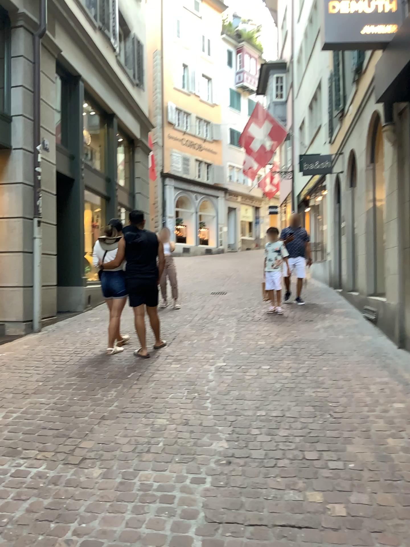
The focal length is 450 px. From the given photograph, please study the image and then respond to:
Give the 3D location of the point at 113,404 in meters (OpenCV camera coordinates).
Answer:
(-0.71, 1.07, 3.56)

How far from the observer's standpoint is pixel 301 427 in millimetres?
3057

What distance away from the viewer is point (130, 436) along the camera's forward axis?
2.98m

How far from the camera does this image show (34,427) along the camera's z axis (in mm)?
3150

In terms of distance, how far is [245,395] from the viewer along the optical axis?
3693mm

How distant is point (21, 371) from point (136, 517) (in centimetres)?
270

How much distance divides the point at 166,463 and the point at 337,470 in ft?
3.13

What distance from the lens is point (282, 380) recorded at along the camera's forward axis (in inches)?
159

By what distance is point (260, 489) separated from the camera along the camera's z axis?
2.34 metres

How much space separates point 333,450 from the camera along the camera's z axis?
107 inches

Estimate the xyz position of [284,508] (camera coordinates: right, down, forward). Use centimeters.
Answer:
(38, 115, 218)

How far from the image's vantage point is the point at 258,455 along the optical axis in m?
2.69

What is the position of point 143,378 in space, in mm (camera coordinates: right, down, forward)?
(-565, 1023, 4207)

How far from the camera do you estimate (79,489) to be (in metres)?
2.37

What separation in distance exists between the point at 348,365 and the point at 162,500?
2687 mm
